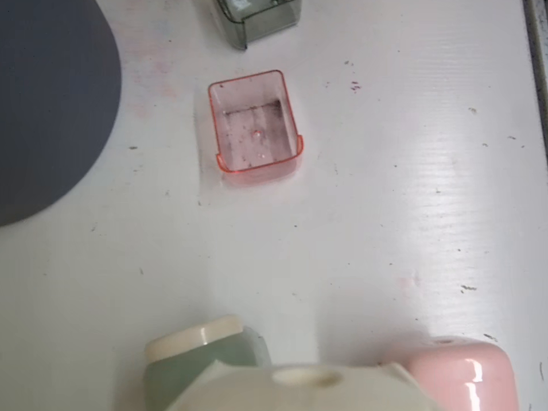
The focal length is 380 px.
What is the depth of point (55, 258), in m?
0.256
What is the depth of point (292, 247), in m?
0.261
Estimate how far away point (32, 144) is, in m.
0.211
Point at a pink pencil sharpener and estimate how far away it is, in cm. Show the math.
Position in the image: (260, 144)
Edges: (244, 77), (266, 181)
Span in pixels = sqrt((266 - 244)^2 + (181 - 77)^2) = 106 px
Actual span: about 7.5 cm
Distance = focal length * actual span / span in pixels = 380 * 7.5 / 106 = 26.9 cm
